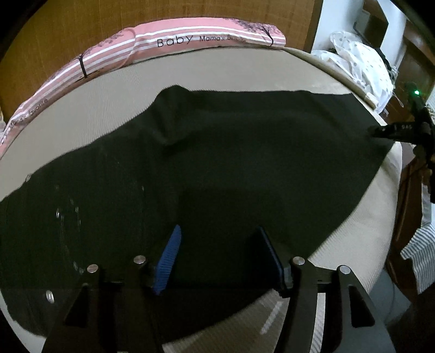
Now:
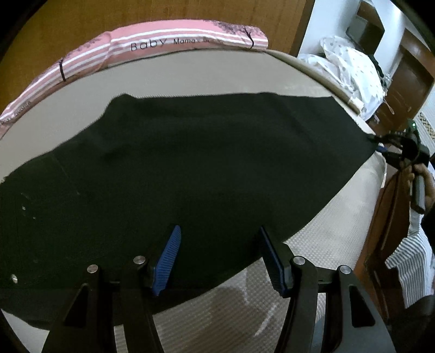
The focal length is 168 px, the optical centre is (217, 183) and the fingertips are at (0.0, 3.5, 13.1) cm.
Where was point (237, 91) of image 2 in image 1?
[276, 88]
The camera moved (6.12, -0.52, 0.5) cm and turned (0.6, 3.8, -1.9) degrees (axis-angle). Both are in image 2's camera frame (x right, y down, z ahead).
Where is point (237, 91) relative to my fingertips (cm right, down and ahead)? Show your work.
Same point in image 1: (276, 88)
Lens distortion: too large to triangulate
Estimated depth ≈ 27.2 cm
Right of the camera ≈ 3.6 cm
Down from the camera ≈ -16.9 cm
From the fingertips = (right, down, depth) - fingertips = (3.6, -16.9, 27.2) - (0.0, 3.5, 13.1) = (3.6, -20.4, 14.1) cm
Is that point where the fingertips would close? no
